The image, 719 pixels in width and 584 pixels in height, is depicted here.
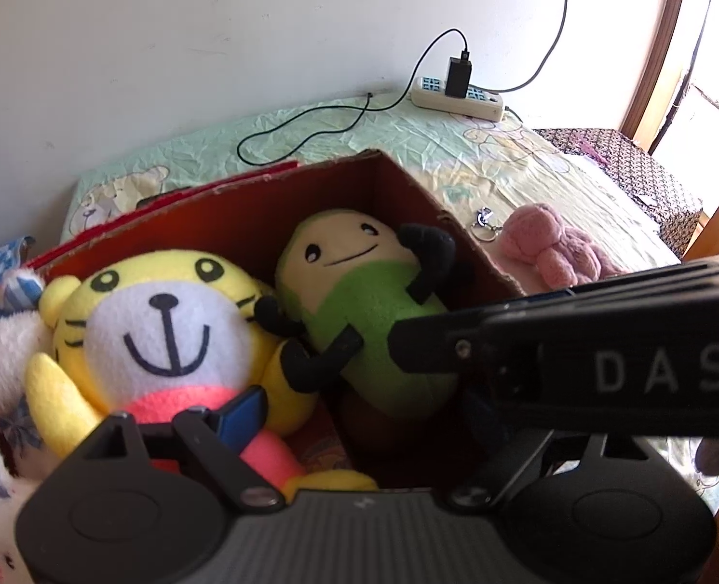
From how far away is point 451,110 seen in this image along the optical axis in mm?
550

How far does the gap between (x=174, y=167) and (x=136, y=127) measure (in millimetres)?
124

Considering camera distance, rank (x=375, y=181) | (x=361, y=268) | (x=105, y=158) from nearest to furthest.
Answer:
(x=361, y=268) < (x=375, y=181) < (x=105, y=158)

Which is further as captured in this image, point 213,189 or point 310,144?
point 310,144

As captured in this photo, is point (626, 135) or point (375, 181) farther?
point (626, 135)

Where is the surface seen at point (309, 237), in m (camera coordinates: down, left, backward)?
(-0.028, 0.026, -0.184)

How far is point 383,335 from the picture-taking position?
0.470ft

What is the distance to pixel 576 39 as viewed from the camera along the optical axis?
2.100 feet

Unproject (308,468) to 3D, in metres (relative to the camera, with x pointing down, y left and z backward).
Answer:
(0.090, 0.026, -0.167)

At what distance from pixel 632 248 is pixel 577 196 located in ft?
0.361

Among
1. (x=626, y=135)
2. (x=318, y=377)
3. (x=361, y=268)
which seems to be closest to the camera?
(x=318, y=377)

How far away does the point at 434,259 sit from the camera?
15.2 centimetres

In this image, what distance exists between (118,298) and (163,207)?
6.7 centimetres

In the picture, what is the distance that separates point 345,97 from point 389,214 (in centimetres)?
46.9

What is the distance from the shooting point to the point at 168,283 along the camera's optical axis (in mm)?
139

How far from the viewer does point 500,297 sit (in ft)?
0.486

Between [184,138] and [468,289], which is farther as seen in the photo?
[184,138]

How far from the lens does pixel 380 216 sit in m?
0.219

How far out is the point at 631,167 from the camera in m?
0.816

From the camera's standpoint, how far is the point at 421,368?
114 millimetres

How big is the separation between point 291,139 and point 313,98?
0.477 ft

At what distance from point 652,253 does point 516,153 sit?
0.827 ft

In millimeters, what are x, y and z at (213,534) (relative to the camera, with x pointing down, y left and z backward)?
(39, 24, -45)
